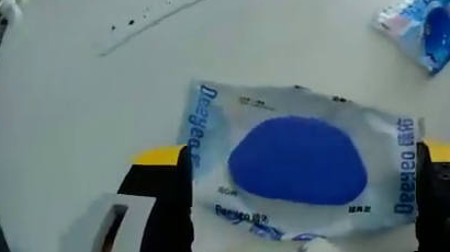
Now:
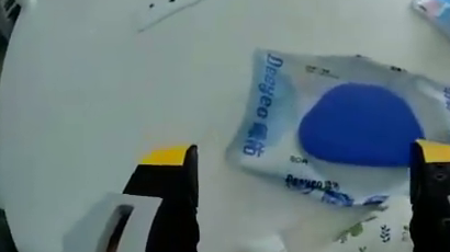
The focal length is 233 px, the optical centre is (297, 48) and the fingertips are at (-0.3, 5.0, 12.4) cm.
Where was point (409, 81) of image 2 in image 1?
[356, 113]
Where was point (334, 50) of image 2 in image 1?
[277, 78]
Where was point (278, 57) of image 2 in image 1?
[212, 88]
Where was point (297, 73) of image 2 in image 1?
[230, 105]
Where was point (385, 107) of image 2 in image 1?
[324, 142]
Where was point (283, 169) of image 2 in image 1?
[212, 199]
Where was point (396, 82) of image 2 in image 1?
[340, 115]
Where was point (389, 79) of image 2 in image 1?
[331, 111]
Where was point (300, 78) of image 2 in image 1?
[232, 110]
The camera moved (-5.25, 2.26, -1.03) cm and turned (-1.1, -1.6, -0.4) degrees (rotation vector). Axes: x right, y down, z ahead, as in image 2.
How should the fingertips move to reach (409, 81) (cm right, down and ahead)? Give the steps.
Same point in image 1: (356, 113)
Lens distortion: too large to triangulate
Depth by eye ≈ 20.8 cm
Right of the camera ≈ 11.0 cm
Down from the camera ≈ 3.3 cm
Offset = (right, down, depth) − fingertips = (11.0, 3.3, 20.8) − (-0.3, 5.0, 12.4) = (11.3, -1.7, 8.4) cm
Would the fingertips close on that exact spot? no
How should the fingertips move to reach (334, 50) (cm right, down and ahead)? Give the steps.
Same point in image 1: (277, 78)
Lens distortion: small
With the camera's turn undone = (277, 78) rotated by (1.1, 1.6, 0.4) degrees = (283, 73)
Disparity in x = 283 − 334 = -51 px
Pixels from centre = 283 − 297 = -14 px
Depth = (focal length × move right − pixels from centre × move ahead) / disparity = (233 × (-5.25) − (-14) × (-1.03)) / (-51) = (-1223.25 − 14.42) / (-51) = -1237.67 / (-51) = 24.3 cm
Right of the camera = (x − centre x) × depth / focal length = (334 − 297) × 24.3 / 233 = 3.9 cm
Down from the camera = (y − centre y) × depth / focal length = (50 − 48) × 24.3 / 233 = 0.2 cm
Offset = (right, down, depth) − fingertips = (3.9, 0.2, 24.3) − (-0.3, 5.0, 12.4) = (4.2, -4.8, 11.9) cm
Would the fingertips close on that exact spot? no
